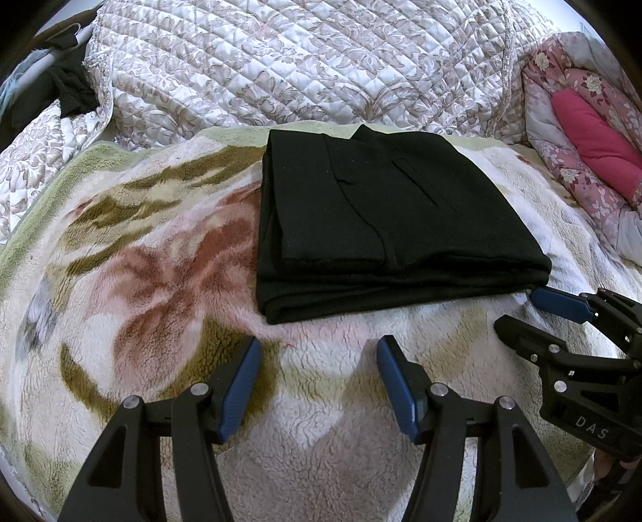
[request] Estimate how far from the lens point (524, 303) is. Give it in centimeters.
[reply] about 13.1 cm
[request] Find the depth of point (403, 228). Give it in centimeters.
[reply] about 13.3 cm
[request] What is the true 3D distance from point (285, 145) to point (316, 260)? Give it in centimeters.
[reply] about 12.6 cm
